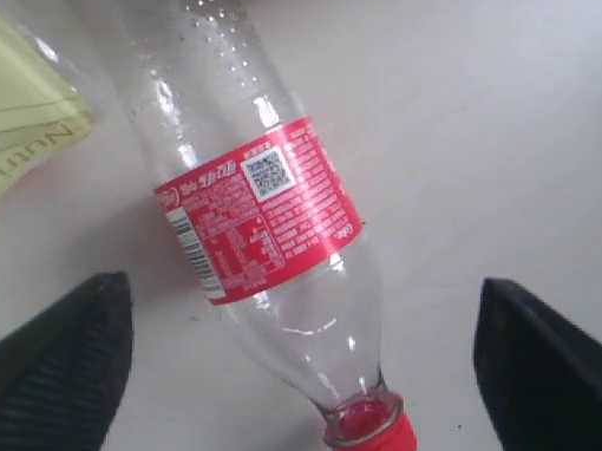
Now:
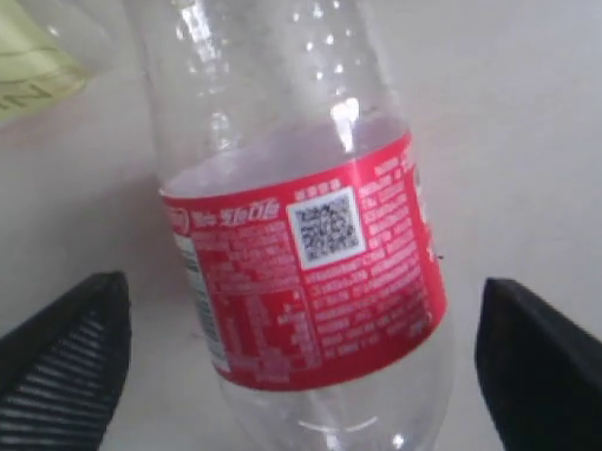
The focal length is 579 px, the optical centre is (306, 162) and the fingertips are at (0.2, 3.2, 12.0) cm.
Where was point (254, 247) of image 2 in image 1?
[225, 195]
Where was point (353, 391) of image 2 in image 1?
[313, 292]
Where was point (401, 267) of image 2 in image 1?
[323, 194]
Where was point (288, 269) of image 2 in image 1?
[249, 204]
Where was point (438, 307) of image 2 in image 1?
[355, 223]
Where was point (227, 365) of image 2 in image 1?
[222, 291]
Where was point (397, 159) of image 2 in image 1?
[304, 129]
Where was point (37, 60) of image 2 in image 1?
[65, 107]
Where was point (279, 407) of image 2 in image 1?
[265, 305]
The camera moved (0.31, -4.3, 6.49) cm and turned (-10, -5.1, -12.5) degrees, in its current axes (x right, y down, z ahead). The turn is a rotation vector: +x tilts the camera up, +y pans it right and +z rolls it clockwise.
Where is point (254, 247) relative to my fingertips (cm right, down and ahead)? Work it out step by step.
In image 1: (225, 195)
Lens distortion: small
Corrected for the turn = (225, 195) rotated by (10, 5.1, 12.5) degrees = (282, 82)
Parallax in y = 82 - 247 = -165 px
Pixels from centre = 82 - 162 = -80 px
Depth = (focal length * move down - pixels from centre * move ahead) / parallax = (579 * (-4.3) - (-80) * 6.49) / (-165) = (-2489.7 - (-519.2)) / (-165) = -1970.5 / (-165) = 11.9 cm
Right of the camera = (x - centre x) * depth / focal length = (254 - 306) * 11.9 / 579 = -1.1 cm
Down from the camera = (y - centre y) * depth / focal length = (247 - 162) * 11.9 / 579 = 1.7 cm
Offset = (right, down, depth) - fingertips = (-1.1, 1.7, 11.9) - (0.2, 3.2, 12.0) = (-1.3, -1.5, -0.1) cm
If I closed now, would that point be between the fingertips? maybe
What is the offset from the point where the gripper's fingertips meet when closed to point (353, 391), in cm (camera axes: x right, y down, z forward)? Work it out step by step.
In image 1: (313, 292)
Lens distortion: small
Corrected for the turn = (313, 292) rotated by (10, 5.1, 12.5) degrees = (347, 194)
Parallax in y = 194 - 391 = -197 px
Pixels from centre = 194 - 162 = 32 px
Depth = (focal length * move down - pixels from centre * move ahead) / parallax = (579 * (-4.3) - 32 * 6.49) / (-197) = (-2489.7 - 207.68) / (-197) = -2697.38 / (-197) = 13.7 cm
Right of the camera = (x - centre x) * depth / focal length = (353 - 306) * 13.7 / 579 = 1.1 cm
Down from the camera = (y - centre y) * depth / focal length = (391 - 162) * 13.7 / 579 = 5.4 cm
Offset = (right, down, depth) - fingertips = (1.1, 5.4, 13.7) - (0.2, 3.2, 12.0) = (0.9, 2.2, 1.7) cm
If I closed now, would that point be between the fingertips? no
